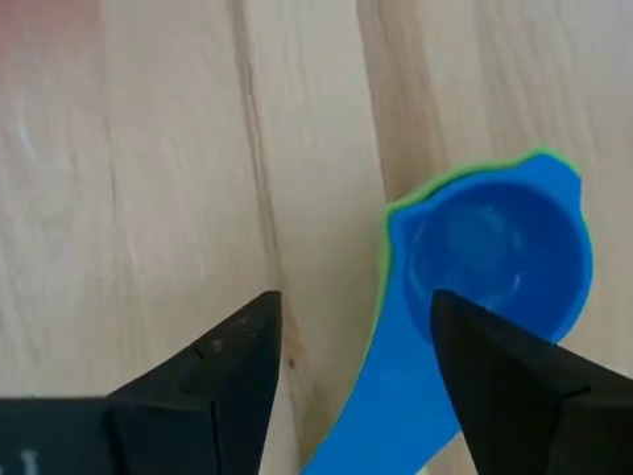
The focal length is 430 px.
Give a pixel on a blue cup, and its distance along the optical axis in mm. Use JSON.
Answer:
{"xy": [495, 257], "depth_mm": 142}

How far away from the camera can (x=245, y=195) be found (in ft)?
0.504

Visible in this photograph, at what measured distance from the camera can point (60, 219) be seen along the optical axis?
14.4 centimetres

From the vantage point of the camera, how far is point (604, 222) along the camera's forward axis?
179mm

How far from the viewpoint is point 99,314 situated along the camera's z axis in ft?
0.478

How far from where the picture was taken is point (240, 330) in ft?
0.266

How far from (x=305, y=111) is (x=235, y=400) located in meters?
0.116

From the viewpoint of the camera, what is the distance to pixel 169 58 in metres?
0.150

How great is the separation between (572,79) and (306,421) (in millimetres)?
175

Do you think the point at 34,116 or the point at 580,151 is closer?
the point at 34,116

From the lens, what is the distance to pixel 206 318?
0.151m

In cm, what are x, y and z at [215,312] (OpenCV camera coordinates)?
(-3.6, 2.6, 15.2)

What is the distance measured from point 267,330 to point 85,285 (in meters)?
0.091

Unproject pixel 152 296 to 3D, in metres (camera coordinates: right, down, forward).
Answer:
(-0.057, 0.020, 0.148)

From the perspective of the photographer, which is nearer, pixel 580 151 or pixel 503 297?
pixel 503 297

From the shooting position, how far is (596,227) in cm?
17.8

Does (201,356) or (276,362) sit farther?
(276,362)

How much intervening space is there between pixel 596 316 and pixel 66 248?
20.8 centimetres
